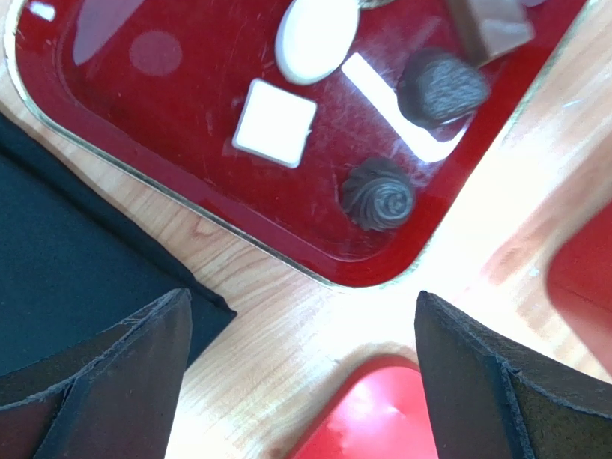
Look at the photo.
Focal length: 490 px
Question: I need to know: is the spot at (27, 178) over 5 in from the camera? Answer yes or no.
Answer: yes

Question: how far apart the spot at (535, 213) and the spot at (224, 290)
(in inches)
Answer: 5.5 in

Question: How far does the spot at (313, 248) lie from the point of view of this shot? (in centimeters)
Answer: 20.3 cm

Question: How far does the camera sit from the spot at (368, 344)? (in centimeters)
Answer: 21.8 cm

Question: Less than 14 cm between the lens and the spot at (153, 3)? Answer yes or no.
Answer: no

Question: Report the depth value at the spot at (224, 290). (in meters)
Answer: 0.205 m

